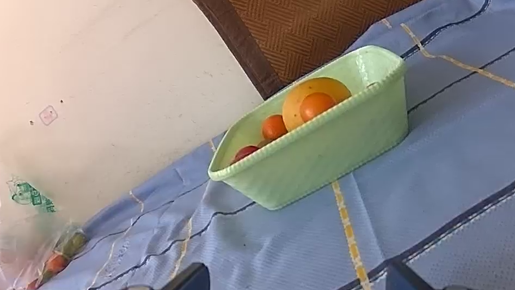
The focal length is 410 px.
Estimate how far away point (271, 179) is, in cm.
29.7
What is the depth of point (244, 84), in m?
0.58
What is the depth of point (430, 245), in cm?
19.4
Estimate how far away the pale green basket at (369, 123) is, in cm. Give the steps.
Physical size ≈ 14.8 cm
Opposite edges: (226, 183), (403, 79)
Size in pixels = √((403 - 226)² + (183 - 79)²) = 205 px
Depth = focal length · physical size / size in pixels = 410 · 14.8 / 205 = 29.6 cm
